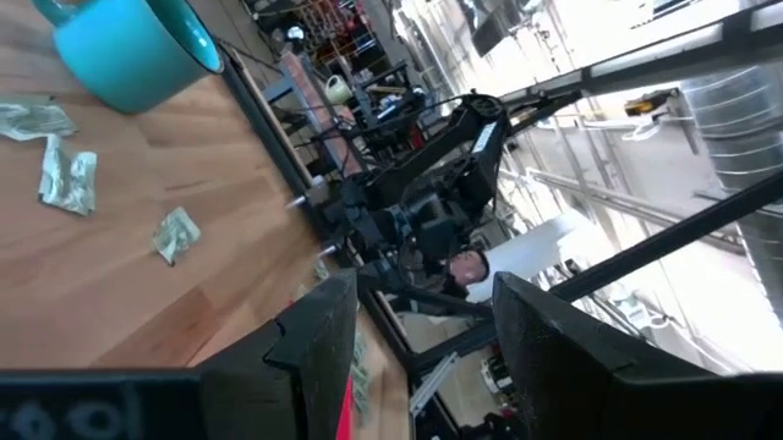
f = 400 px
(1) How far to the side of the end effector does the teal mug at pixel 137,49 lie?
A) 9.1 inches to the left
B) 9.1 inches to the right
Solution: A) 9.1 inches to the left
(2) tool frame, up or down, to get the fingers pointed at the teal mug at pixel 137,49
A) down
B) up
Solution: B) up
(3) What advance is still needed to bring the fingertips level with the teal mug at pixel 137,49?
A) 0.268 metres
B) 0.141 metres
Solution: A) 0.268 metres
